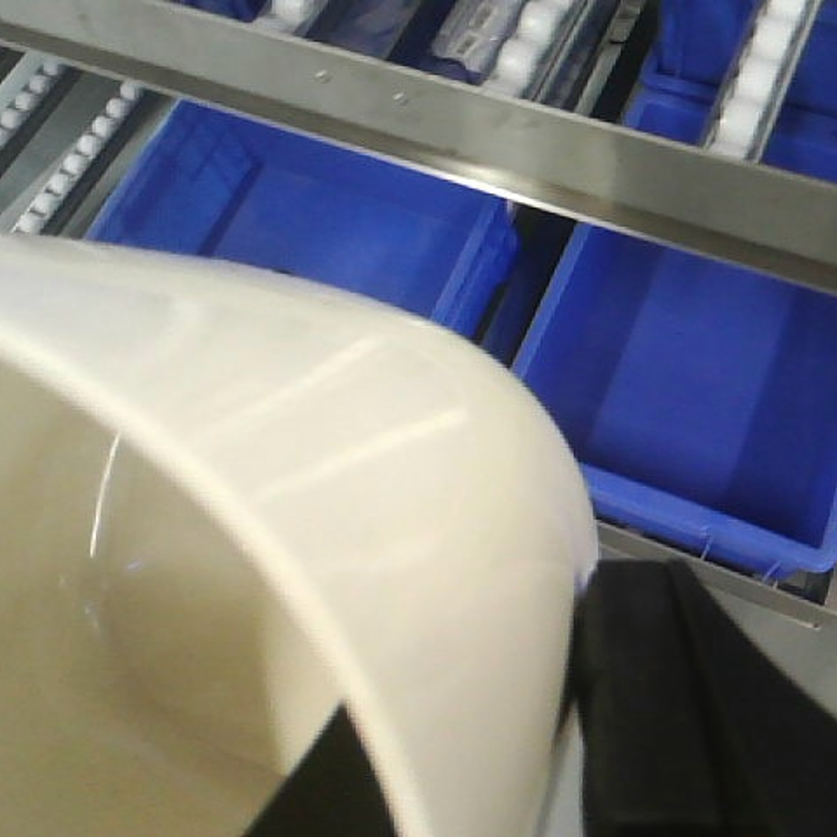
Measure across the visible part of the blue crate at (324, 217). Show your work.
Physical span: about 43.8 cm
Edges: (132, 168), (507, 264)
Apparent span = sqrt((507 - 132)^2 + (264 - 168)^2) = 387 px
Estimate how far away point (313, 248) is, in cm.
110.8
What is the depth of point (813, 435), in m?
1.014
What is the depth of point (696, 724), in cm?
8.1
